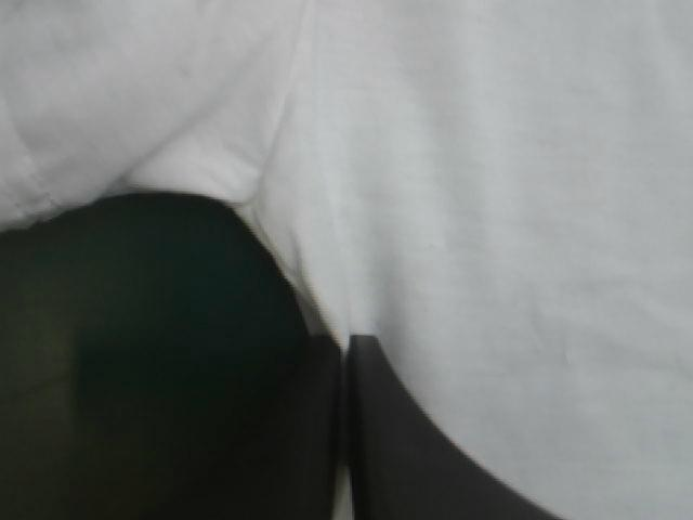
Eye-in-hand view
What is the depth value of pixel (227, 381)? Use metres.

0.121

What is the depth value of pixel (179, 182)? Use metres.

0.122

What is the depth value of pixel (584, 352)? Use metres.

0.133

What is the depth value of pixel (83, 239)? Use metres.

0.119

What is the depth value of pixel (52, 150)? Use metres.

0.118

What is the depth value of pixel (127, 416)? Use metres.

0.119

